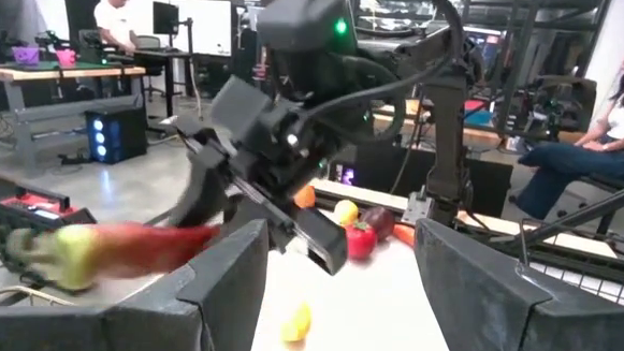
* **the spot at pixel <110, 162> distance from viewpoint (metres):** 3.22
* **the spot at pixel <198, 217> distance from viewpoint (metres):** 0.27
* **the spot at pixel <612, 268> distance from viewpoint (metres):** 0.67
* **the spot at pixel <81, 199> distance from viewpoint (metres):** 2.53
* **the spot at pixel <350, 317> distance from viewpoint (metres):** 0.50
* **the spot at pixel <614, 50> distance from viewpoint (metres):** 4.07
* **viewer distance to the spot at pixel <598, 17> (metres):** 4.06
